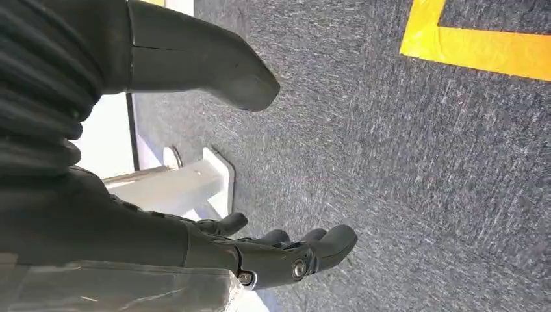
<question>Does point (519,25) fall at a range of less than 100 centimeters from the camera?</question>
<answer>yes</answer>
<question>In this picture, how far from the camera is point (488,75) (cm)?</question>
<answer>roughly 46.8 centimeters</answer>
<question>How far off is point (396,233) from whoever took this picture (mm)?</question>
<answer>roughly 671 millimeters</answer>
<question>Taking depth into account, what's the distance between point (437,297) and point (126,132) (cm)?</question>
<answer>roughly 238.6 centimeters</answer>
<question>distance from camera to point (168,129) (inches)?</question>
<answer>roughly 67.8 inches</answer>
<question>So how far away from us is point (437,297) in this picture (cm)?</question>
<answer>roughly 62.0 centimeters</answer>
